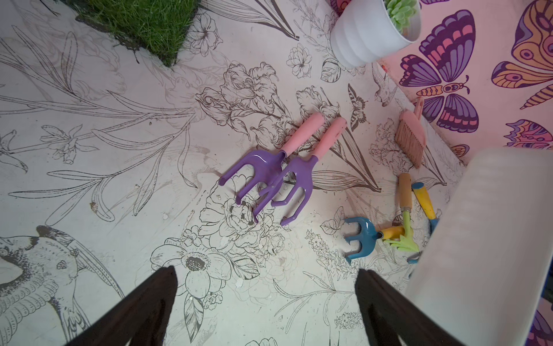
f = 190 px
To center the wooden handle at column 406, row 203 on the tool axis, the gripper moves 30.5 centimetres right and 16.6 centimetres down.
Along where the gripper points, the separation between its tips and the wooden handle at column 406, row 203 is 28.5 centimetres.
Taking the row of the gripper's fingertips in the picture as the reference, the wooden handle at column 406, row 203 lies above it.
